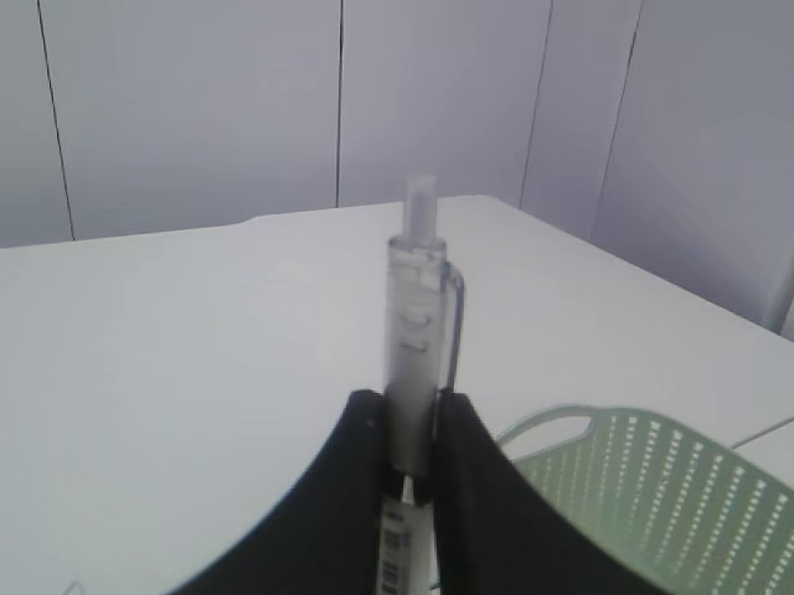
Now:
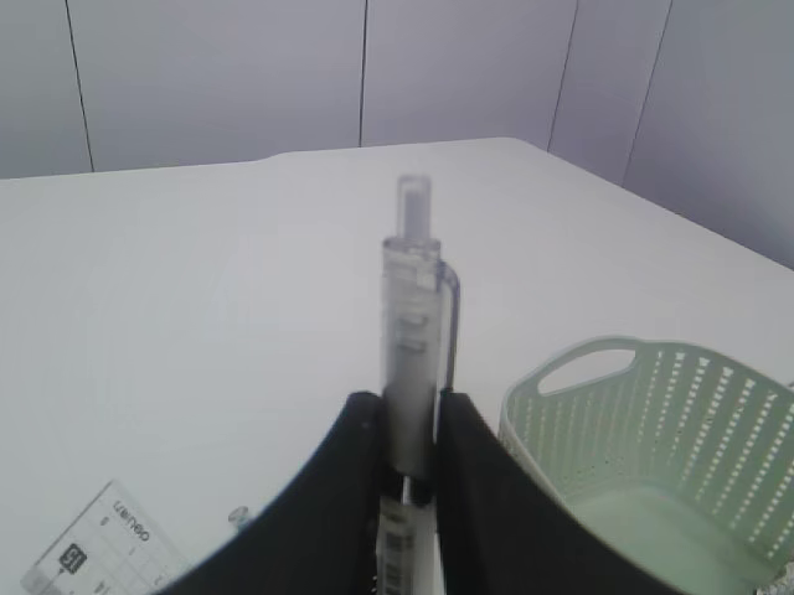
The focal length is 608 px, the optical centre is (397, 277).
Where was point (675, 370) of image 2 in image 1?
[629, 433]
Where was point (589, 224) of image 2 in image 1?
[558, 282]
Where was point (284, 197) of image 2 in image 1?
[262, 261]
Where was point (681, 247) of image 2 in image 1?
[645, 303]
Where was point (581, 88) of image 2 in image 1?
[548, 148]
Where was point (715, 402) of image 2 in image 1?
[668, 464]
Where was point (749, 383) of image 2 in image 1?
[698, 446]
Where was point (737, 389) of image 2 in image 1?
[687, 452]
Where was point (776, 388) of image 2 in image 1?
[721, 451]
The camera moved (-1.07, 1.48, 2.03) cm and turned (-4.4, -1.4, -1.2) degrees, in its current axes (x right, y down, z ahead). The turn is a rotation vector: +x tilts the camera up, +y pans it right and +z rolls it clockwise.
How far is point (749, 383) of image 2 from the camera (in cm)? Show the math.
Same point in image 1: (698, 446)
Lens distortion: small
Corrected for the turn = (698, 446) rotated by (4.4, 1.4, 1.2) degrees = (708, 405)
Shift in x = 708 − 749 = -41 px
Pixels from centre = 708 − 397 = 311 px
Depth = (focal length × move right − pixels from centre × move ahead) ÷ shift = (608 × (-1.07) − 311 × 2.03) ÷ (-41) = (-650.56 − 631.33) ÷ (-41) = -1281.89 ÷ (-41) = 31.3 cm
